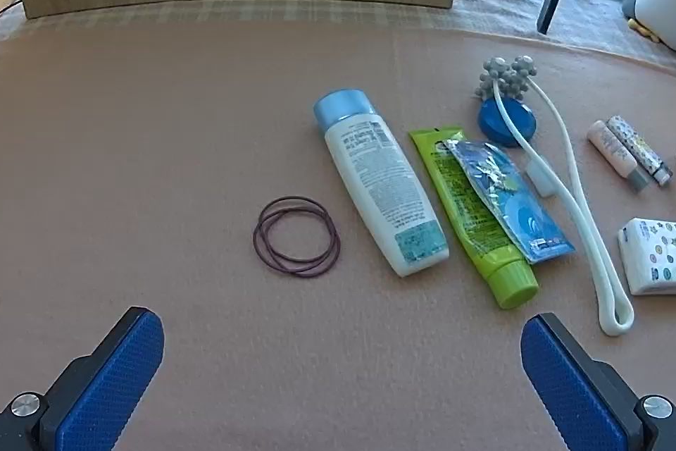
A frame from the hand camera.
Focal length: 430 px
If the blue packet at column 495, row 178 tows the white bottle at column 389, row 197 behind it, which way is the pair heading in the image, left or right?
right
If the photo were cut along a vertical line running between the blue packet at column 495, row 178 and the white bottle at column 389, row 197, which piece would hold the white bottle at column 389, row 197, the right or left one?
left
